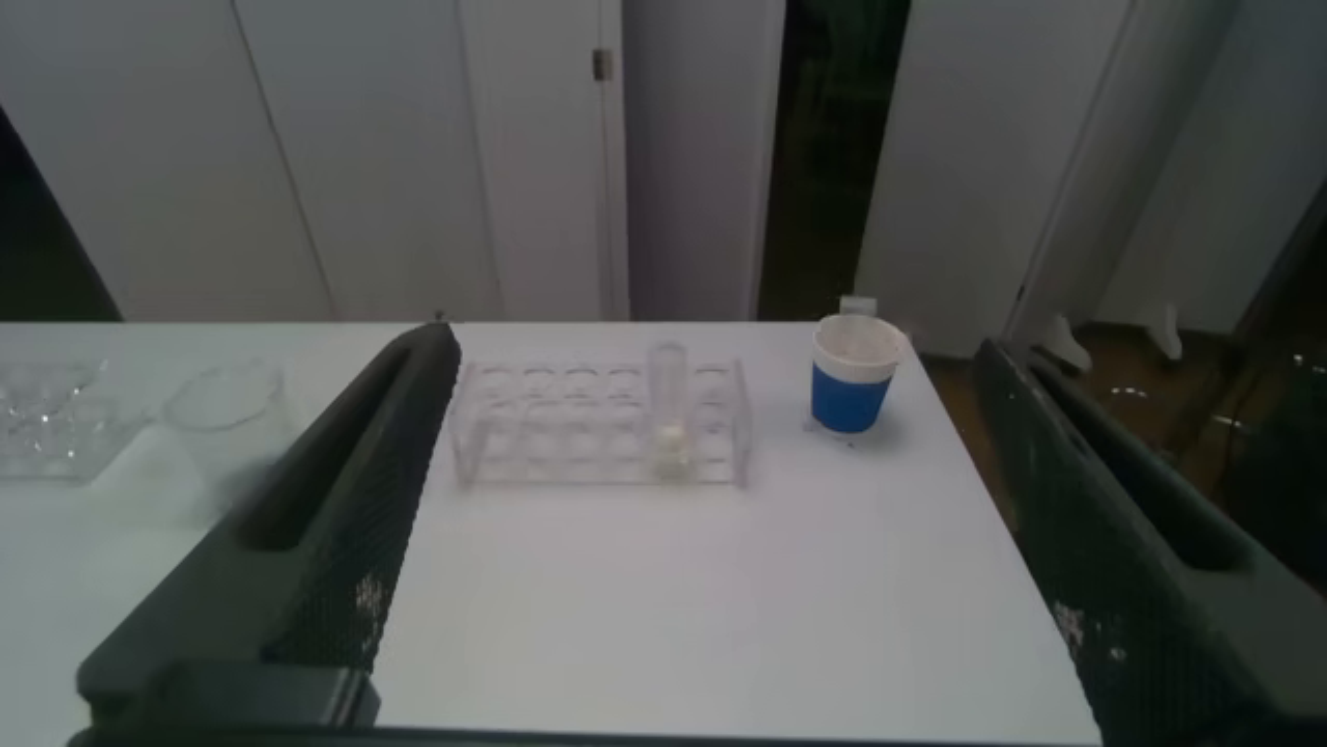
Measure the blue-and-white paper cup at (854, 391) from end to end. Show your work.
Real size ≈ 10.1 cm
Opposite edges: (853, 433), (858, 316)
Apparent size = √((858 - 853)² + (433 - 316)²) = 117 px
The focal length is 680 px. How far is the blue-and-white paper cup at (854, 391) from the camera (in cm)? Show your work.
Depth = focal length · real size / apparent size = 680 · 10.1 / 117 = 58.7 cm
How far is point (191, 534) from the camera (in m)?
0.521
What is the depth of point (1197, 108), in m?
1.573
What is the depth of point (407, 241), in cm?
146.9
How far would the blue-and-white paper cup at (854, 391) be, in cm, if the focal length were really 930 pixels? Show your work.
Depth = focal length · real size / apparent size = 930 · 10.1 / 117 = 80.3 cm
